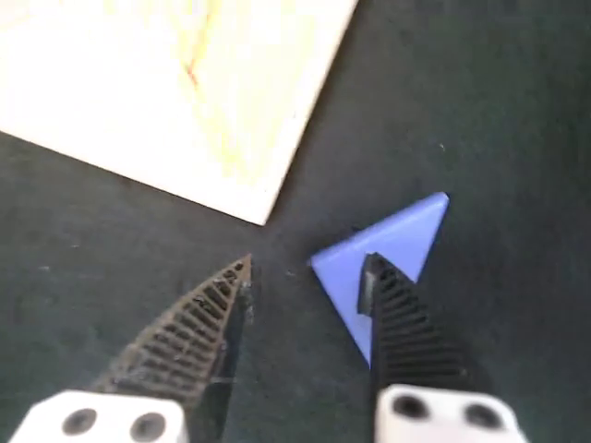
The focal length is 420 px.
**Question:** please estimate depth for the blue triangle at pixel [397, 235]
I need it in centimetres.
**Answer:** 13.6

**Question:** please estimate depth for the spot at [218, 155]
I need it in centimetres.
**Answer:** 13.2

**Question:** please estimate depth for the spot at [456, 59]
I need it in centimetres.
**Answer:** 12.9

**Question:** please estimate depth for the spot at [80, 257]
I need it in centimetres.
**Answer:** 14.2

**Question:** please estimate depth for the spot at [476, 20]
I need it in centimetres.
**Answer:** 12.6

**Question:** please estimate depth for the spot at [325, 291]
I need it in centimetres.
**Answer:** 14.5

